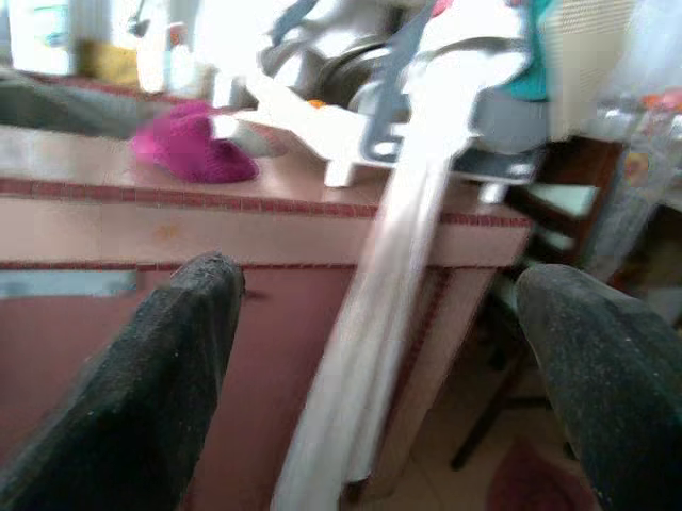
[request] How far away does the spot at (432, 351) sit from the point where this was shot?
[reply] 77.8 cm.
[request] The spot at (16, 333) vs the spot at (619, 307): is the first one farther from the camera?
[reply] Yep.
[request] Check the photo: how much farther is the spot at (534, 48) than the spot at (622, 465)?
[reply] 39.4 cm.
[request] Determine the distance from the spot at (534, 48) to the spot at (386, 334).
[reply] 37.7 cm.
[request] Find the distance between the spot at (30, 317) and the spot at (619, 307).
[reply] 56.7 cm.
